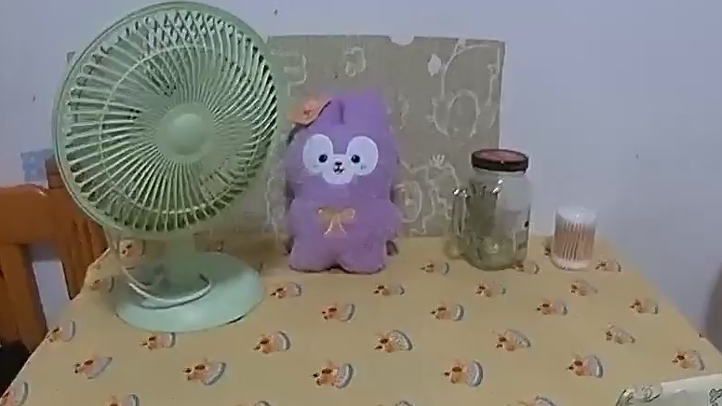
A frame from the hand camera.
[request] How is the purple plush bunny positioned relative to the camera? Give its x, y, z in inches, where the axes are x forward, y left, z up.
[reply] [26.6, 1.1, 4.8]
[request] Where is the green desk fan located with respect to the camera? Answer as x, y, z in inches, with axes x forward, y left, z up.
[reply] [17.6, 6.6, 4.9]
